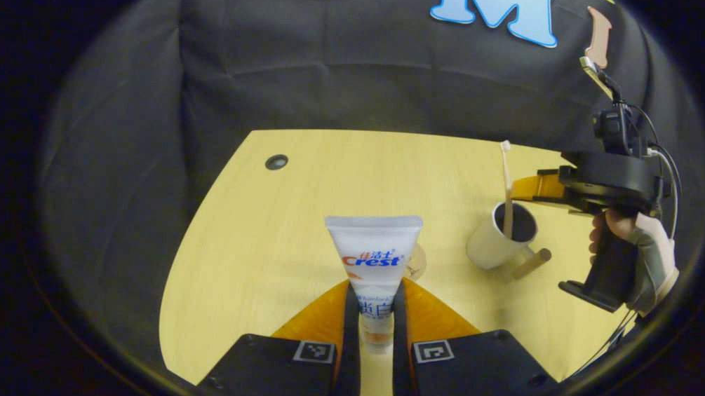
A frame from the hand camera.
Can you measure the wooden table at x=263, y=252 to the white toothpaste tube at x=374, y=248, in centimeters?
Around 34.7 cm
Compared with the white toothpaste tube at x=374, y=248, is pixel x=468, y=36 closer to the camera? Reply YES or NO.
NO
Say the depth of the wooden table at x=263, y=252. I need it in centimeters.
Around 38.0 cm
Work out how far pixel x=495, y=95 is from the camera's viewpoint. I need it in centimeters.
Around 49.0 cm
How much distance separates the camera from pixel x=379, y=298, in centimeters?
Around 11.5 cm
Pixel x=495, y=275 is how far from the camera, in centimeters?
Around 31.4 cm
